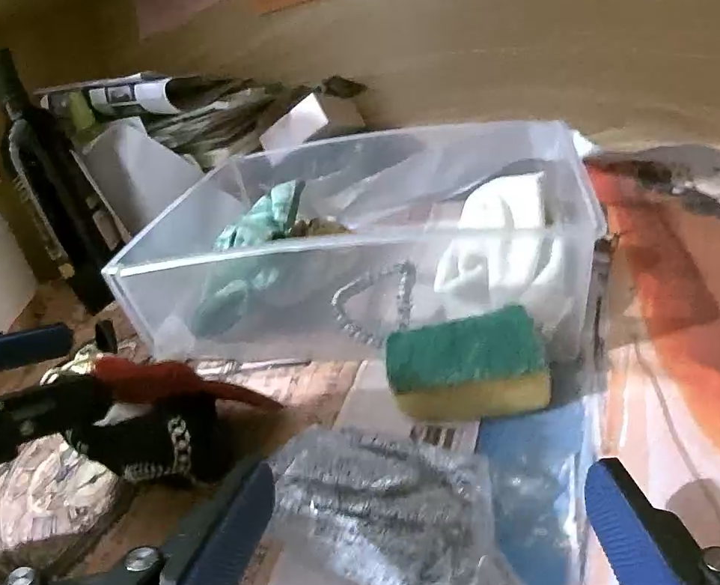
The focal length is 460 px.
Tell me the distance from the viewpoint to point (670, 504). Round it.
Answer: 12 centimeters
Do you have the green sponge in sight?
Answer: yes
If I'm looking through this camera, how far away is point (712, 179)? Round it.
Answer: 31 centimeters
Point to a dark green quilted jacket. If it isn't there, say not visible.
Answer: not visible
